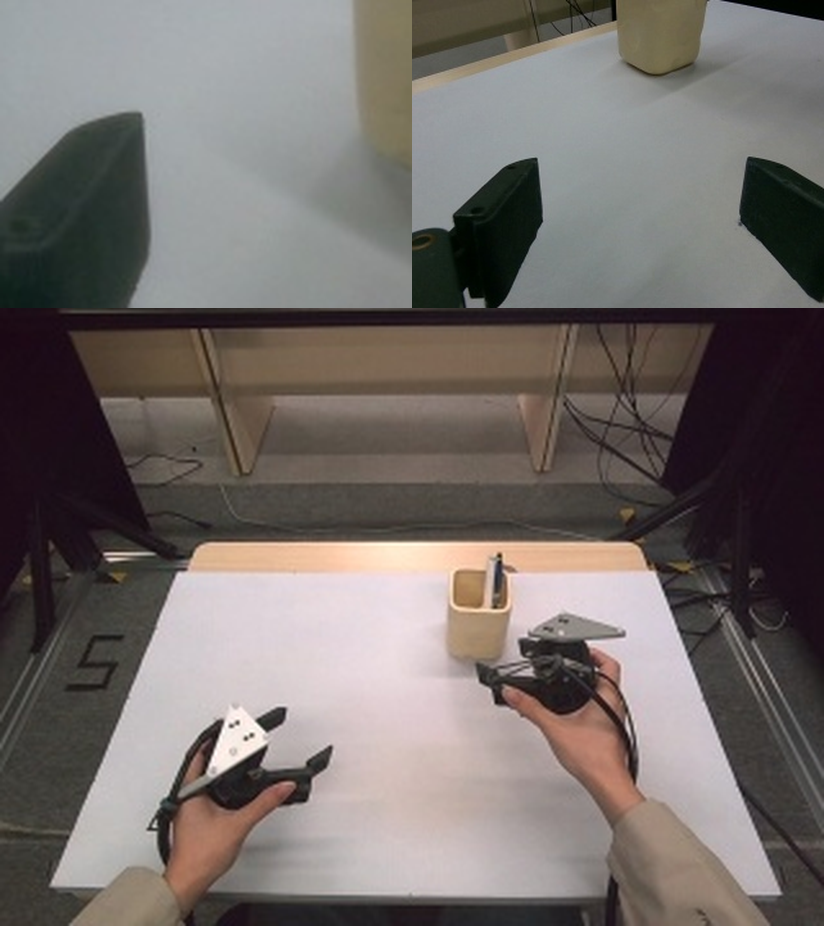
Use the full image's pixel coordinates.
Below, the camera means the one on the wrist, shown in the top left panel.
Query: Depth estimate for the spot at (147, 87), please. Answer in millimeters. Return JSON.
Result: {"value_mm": 290}
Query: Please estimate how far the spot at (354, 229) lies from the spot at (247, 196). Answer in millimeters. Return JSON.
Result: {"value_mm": 42}
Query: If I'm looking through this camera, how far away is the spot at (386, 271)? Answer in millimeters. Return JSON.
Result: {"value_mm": 214}
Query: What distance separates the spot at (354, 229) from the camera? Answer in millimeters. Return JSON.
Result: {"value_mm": 225}
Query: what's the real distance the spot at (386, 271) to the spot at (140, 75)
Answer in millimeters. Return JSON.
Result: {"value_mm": 143}
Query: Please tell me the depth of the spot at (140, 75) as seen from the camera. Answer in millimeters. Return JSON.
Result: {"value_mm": 296}
